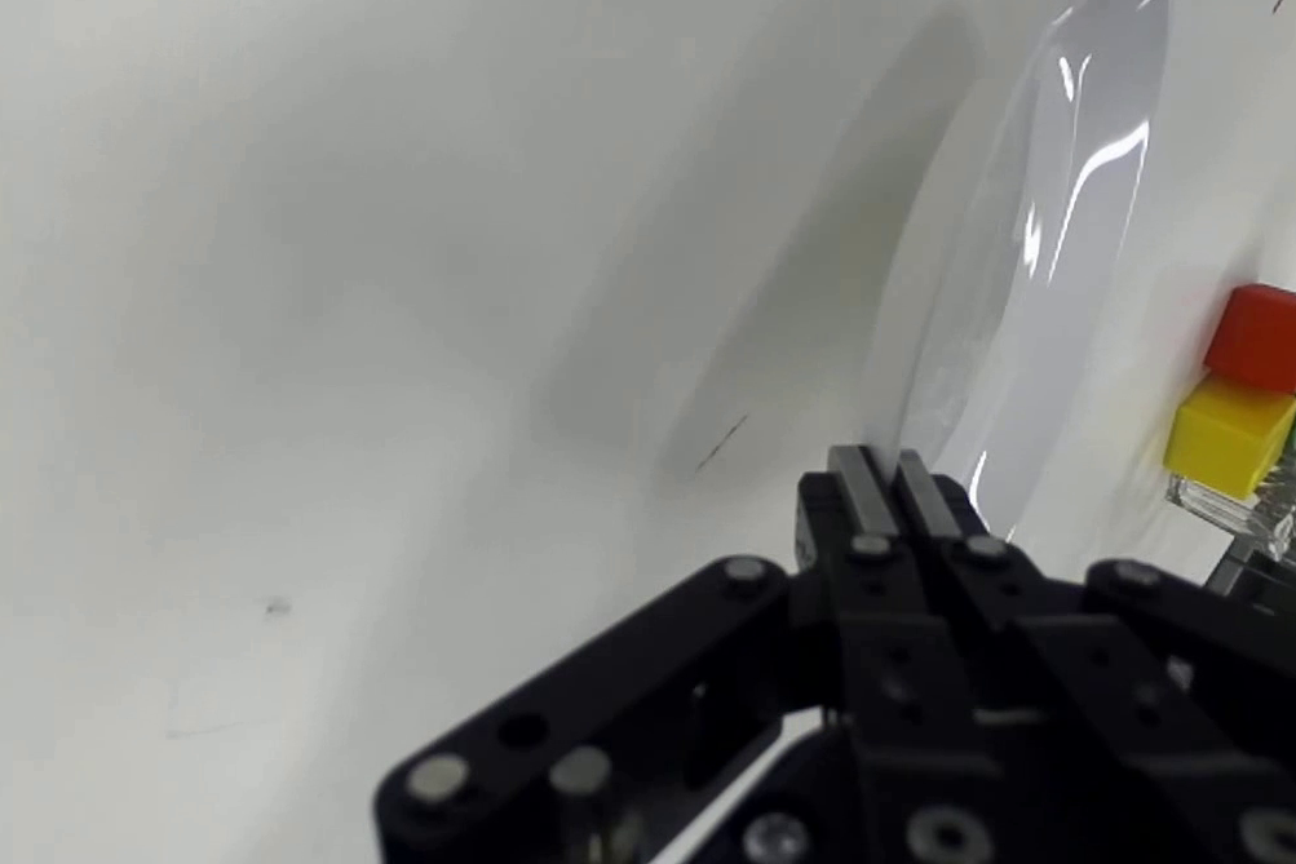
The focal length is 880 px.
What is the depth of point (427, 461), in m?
0.174
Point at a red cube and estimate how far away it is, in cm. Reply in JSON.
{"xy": [1275, 332], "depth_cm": 50.2}
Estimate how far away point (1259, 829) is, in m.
0.070
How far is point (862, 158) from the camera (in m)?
0.228
